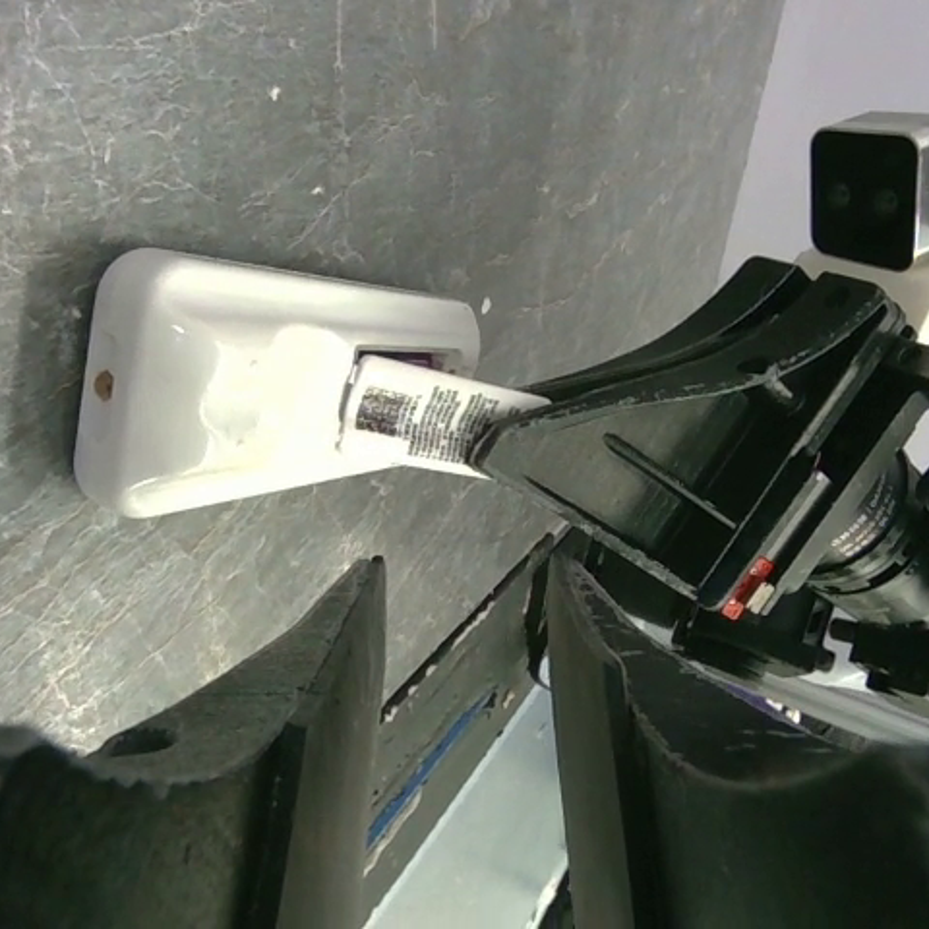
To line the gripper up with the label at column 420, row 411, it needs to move 1.1cm left.
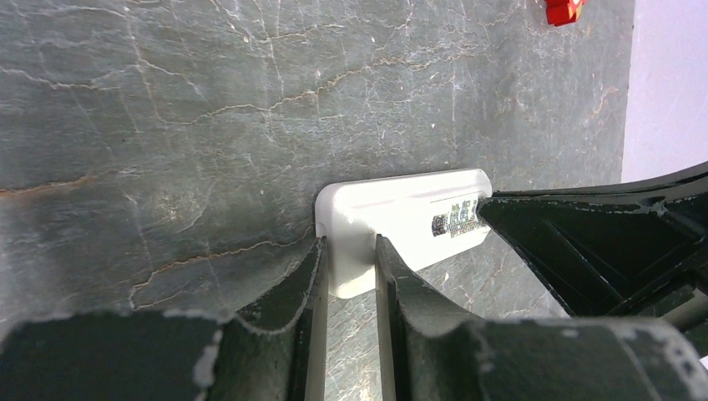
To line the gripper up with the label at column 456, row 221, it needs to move 5.4cm right.
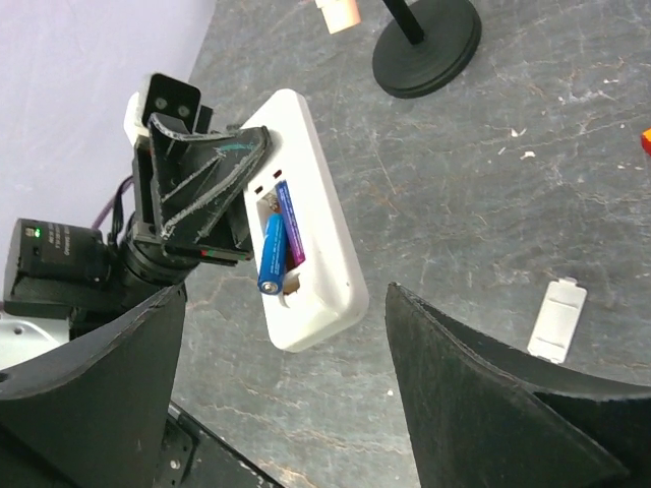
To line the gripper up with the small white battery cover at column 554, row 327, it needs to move 19.4cm right.
